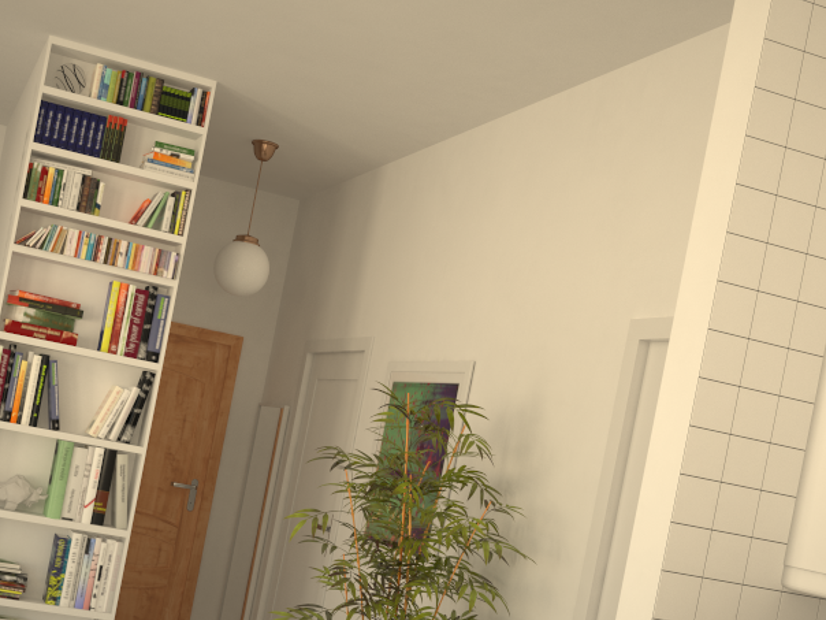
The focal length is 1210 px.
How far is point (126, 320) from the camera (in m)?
5.136
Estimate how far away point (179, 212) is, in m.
5.176
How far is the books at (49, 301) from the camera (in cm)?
505.7
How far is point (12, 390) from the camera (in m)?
5.015
